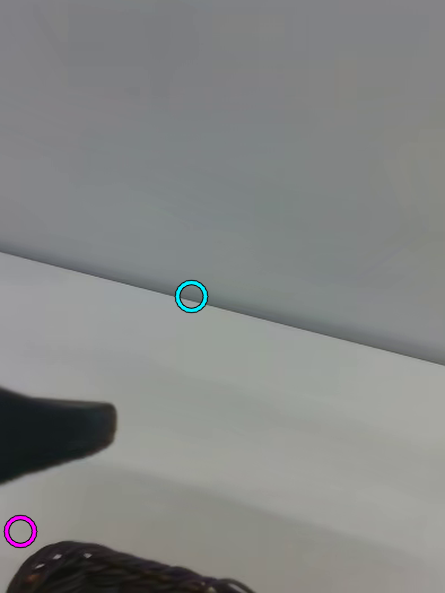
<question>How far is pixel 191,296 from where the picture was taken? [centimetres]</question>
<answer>73</answer>
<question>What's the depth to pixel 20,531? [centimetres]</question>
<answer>53</answer>
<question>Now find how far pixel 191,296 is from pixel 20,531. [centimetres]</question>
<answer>29</answer>
